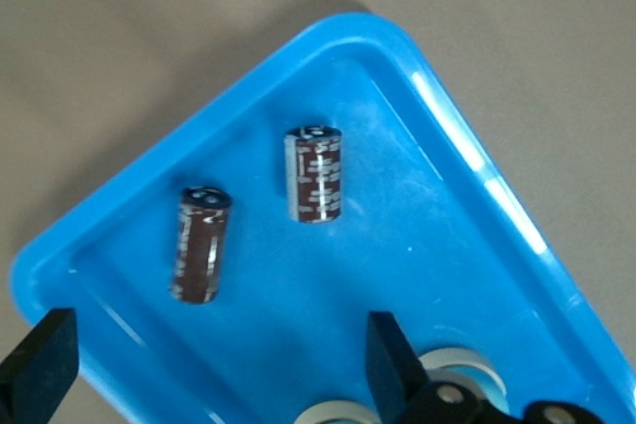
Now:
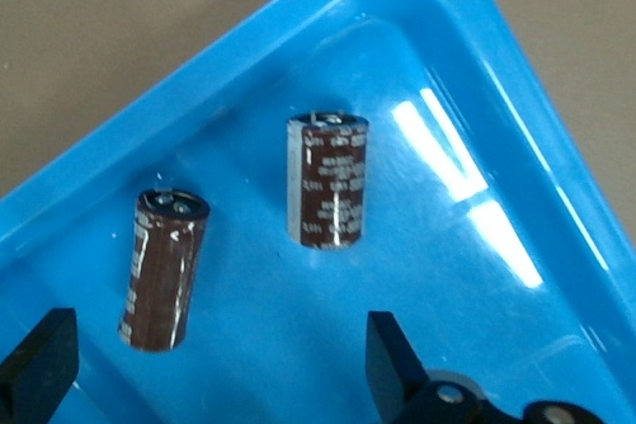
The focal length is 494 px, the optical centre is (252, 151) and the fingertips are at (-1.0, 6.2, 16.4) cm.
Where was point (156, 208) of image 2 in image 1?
[194, 201]
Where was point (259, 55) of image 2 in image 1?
[262, 93]
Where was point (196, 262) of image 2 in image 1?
[223, 238]
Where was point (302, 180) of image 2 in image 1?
[297, 177]
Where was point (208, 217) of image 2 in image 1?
[231, 206]
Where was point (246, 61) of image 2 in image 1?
[254, 98]
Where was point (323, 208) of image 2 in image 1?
[312, 195]
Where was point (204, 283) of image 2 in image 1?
[230, 253]
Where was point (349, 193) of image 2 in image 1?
[330, 183]
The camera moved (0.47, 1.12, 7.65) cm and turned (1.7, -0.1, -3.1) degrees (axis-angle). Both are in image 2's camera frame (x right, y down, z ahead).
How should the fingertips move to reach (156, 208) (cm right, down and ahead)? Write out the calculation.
Same point in image 1: (194, 201)
Lens distortion: small
Corrected for the turn = (194, 201) rotated by (-1.7, 0.1, 3.1) degrees = (192, 213)
Shift in x = 192 - 156 = 36 px
Pixels from centre = 192 - 252 = -60 px
Depth = (focal length * move right - pixels from centre * move ahead) / shift = (494 * 0.47 - (-60) * 7.65) / 36 = (232.18 - (-459)) / 36 = 691.18 / 36 = 19.2 cm
Right of the camera = (x - centre x) * depth / focal length = (156 - 252) * 19.2 / 494 = -3.7 cm
Down from the camera = (y - centre y) * depth / focal length = (208 - 151) * 19.2 / 494 = 2.2 cm
Offset = (right, down, depth) - fingertips = (-3.7, 2.2, 19.2) - (-1.0, 6.2, 16.4) = (-2.7, -4.0, 2.8) cm
Would closing now pinch that exact spot? no
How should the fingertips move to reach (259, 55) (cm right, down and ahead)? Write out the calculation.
Same point in image 1: (262, 93)
Lens distortion: small
Corrected for the turn = (262, 93) rotated by (-1.7, 0.1, 3.1) degrees = (266, 108)
Shift in y = 108 - 55 = 53 px
Pixels from centre = 108 - 151 = -43 px
Depth = (focal length * move down - pixels from centre * move ahead) / shift = (494 * 1.12 - (-43) * 7.65) / 53 = (553.28 - (-328.95)) / 53 = 882.23 / 53 = 16.6 cm
Right of the camera = (x - centre x) * depth / focal length = (259 - 252) * 16.6 / 494 = 0.2 cm
Down from the camera = (y - centre y) * depth / focal length = (55 - 151) * 16.6 / 494 = -3.2 cm
Offset = (right, down, depth) - fingertips = (0.2, -3.2, 16.6) - (-1.0, 6.2, 16.4) = (1.2, -9.4, 0.2) cm
Would closing now pinch that exact spot? no
